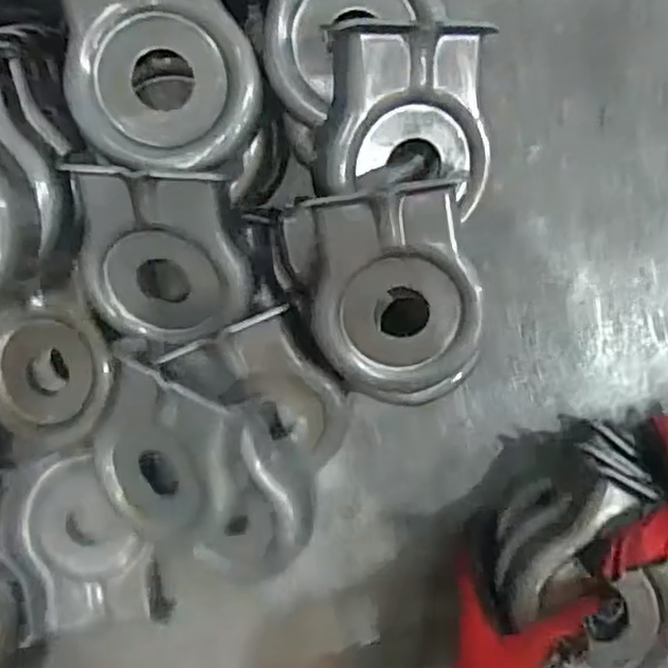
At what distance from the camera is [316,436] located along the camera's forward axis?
457mm

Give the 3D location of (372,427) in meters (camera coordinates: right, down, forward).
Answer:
(0.027, 0.063, 0.484)

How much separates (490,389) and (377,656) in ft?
0.65

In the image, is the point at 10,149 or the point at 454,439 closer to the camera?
the point at 10,149

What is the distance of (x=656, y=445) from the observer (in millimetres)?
419

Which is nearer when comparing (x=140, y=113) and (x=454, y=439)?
(x=140, y=113)

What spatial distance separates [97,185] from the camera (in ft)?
1.25

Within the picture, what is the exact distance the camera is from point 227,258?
0.40 m

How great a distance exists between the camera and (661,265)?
0.46 metres

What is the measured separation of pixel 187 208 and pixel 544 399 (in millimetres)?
265

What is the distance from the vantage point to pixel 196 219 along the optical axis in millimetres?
389

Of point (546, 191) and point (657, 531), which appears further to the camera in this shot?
point (546, 191)

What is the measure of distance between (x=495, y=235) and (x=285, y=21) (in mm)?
194

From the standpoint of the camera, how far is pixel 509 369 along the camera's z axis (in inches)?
18.77

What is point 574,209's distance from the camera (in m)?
0.47

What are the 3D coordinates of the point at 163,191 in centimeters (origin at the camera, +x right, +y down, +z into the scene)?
(-8.8, -7.5, 37.9)

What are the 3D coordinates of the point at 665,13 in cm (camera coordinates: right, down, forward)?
(22.2, -21.5, 45.0)

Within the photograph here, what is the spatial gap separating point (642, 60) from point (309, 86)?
9.47 inches

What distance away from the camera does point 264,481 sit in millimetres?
437

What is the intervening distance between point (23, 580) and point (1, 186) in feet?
0.88

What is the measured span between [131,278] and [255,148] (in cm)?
10.5
